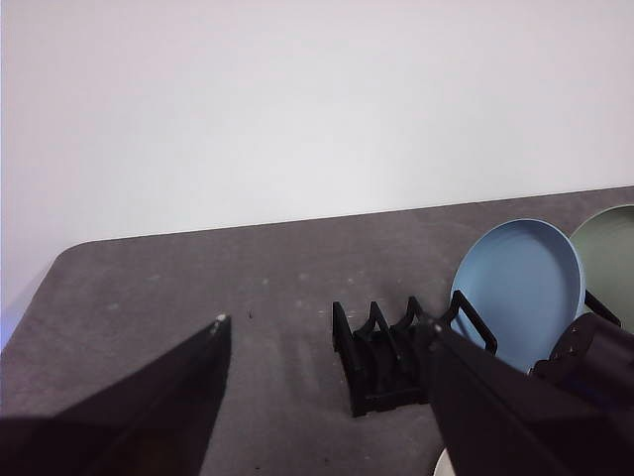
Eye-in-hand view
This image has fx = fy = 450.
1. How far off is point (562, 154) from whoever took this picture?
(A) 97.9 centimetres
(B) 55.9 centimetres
(A) 97.9 centimetres
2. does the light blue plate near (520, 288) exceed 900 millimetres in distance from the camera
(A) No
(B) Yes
(A) No
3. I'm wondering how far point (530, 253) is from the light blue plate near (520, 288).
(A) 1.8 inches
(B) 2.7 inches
(A) 1.8 inches
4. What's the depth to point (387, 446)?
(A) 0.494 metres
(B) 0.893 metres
(A) 0.494 metres
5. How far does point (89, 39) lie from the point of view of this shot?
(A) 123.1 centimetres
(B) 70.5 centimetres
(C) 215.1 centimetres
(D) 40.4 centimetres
(B) 70.5 centimetres
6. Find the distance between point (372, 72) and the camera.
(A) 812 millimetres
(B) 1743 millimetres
(A) 812 millimetres
